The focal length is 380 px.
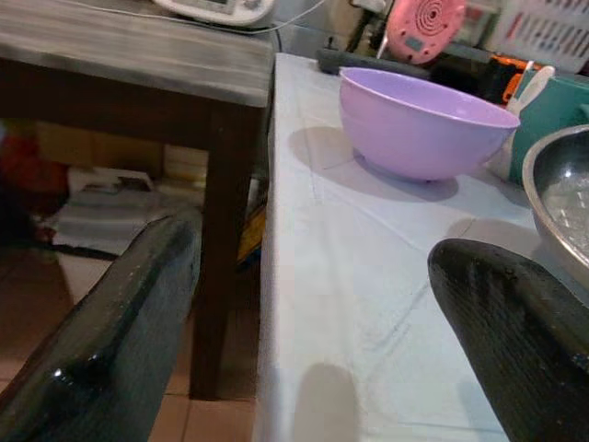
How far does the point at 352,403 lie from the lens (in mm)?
128

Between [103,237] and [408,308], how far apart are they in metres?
0.821

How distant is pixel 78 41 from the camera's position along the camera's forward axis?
450 mm

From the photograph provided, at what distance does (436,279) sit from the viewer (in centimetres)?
10.1

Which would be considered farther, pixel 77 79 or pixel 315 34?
pixel 315 34

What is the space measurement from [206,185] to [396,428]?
44.5 cm

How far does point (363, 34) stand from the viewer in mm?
903

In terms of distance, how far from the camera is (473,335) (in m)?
0.084

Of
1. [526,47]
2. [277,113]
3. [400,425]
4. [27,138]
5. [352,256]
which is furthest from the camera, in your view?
[27,138]

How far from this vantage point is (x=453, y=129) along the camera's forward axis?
24.2cm

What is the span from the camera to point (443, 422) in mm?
129

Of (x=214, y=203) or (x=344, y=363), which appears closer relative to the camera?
(x=344, y=363)

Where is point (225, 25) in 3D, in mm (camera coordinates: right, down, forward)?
(-143, -382, 730)

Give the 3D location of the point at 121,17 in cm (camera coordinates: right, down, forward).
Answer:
(-30.2, -35.0, 63.9)

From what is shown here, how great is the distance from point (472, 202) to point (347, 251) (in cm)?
14.8

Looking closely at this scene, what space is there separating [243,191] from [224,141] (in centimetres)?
8.2

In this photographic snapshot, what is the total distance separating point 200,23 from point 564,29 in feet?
2.331

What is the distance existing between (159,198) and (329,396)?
912 millimetres

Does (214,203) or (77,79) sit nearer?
(77,79)

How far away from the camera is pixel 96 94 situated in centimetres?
43.0

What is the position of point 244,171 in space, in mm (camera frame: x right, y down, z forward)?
(-72, -66, 505)

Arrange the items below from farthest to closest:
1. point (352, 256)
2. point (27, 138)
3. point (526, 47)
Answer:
point (27, 138)
point (526, 47)
point (352, 256)

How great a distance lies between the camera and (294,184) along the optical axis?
259 mm
